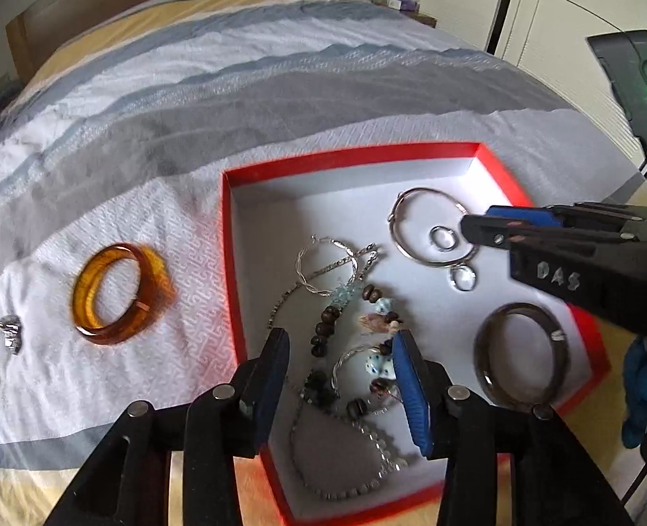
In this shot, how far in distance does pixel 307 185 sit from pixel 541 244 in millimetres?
157

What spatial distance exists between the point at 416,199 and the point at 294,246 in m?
0.10

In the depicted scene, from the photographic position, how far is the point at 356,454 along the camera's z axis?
0.425ft

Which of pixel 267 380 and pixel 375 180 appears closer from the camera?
pixel 267 380

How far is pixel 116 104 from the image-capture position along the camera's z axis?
1.045 ft

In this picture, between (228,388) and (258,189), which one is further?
(258,189)

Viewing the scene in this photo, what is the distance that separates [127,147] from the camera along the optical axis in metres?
0.25

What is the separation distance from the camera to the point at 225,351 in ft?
0.50

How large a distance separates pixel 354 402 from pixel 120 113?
0.44 meters

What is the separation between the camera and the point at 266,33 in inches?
18.88

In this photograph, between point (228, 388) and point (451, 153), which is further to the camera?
point (451, 153)

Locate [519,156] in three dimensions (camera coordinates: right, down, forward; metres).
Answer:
(0.214, -0.118, 0.256)

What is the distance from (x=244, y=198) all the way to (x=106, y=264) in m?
0.12

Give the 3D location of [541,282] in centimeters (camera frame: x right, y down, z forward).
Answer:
(8.0, 0.8, 8.7)

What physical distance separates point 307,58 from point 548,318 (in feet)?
1.49

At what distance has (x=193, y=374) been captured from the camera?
144 mm

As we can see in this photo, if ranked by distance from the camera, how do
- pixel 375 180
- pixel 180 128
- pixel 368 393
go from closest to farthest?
pixel 368 393, pixel 375 180, pixel 180 128

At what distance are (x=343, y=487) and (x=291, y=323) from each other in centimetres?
9.8

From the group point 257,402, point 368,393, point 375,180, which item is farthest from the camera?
point 375,180

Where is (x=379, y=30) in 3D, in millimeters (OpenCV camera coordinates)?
(124, -555, 535)

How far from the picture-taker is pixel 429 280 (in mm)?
183

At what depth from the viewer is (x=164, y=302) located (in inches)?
6.56

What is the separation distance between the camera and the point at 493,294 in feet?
0.58
